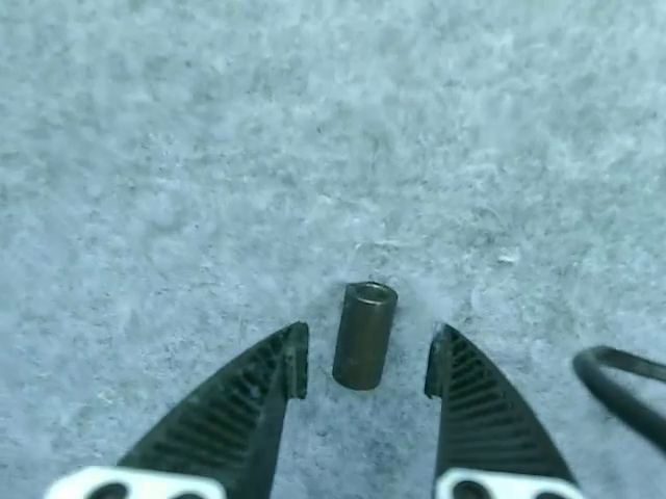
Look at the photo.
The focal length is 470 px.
(1) Is the spot at pixel <43, 398> nearer the camera than the sleeve at <364, 333> is? Reply YES or NO.
Solution: NO
(2) Which of these two is further from the camera: the spot at pixel <476, 456>, the spot at pixel <6, 180>?
Solution: spot at pixel <6, 180>
(3) i need the depth for the spot at pixel <145, 79>
Measure in cm. Number only.
Solution: 15.6
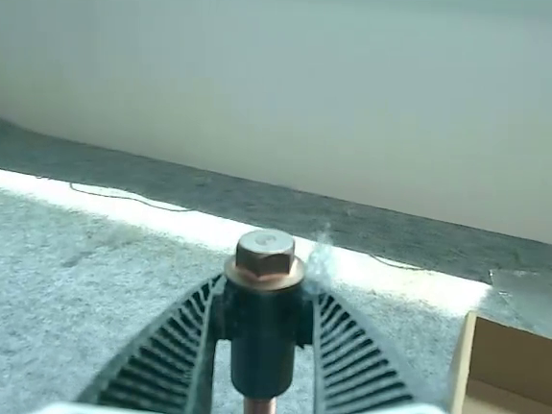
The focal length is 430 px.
(4) Is the box at <508, 374> nearer the camera than the spot at pixel <124, 281> is? Reply YES or NO.
Solution: YES
(5) Which of these two is further from the camera: the spot at pixel <176, 329>, the spot at pixel <243, 12>?
Solution: spot at pixel <243, 12>
(6) i need the depth for the spot at pixel <535, 221>
Measure in cm. Number only.
Solution: 43.3
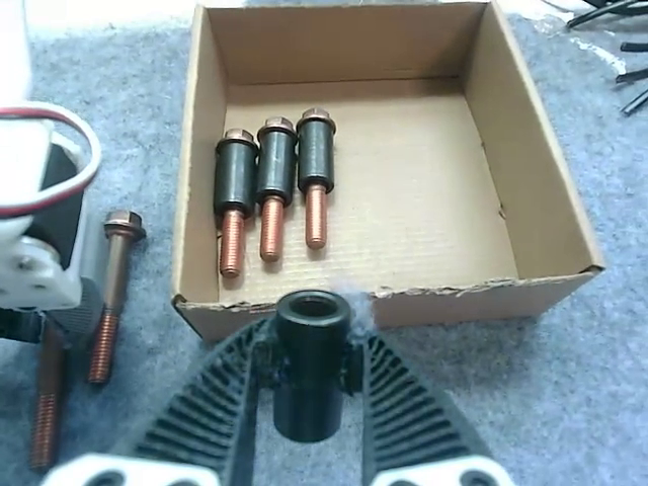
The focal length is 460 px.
(7) Is the cardboard box at <531, 161> nearer the camera than the spot at pixel <329, 30> is? Reply YES or NO.
Solution: YES
(8) Which of these two is further from the camera: the spot at pixel <33, 71>, the black sleeve at <309, 369>?
Solution: spot at pixel <33, 71>
(9) i need the depth for the spot at pixel <615, 70>
Measure in cm. Number only.
Solution: 29.0
